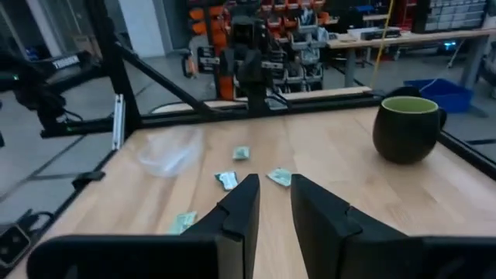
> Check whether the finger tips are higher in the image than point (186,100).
No.
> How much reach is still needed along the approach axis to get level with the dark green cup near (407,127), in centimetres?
Only counting the approach direction, the dark green cup near (407,127) is forward of the fingertip plane by 29.7cm.
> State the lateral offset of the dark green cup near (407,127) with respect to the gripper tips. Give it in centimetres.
To line the gripper up with the dark green cup near (407,127), it needs to move 24.9cm to the right.
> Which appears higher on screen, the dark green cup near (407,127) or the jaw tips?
The dark green cup near (407,127) is higher in the picture.
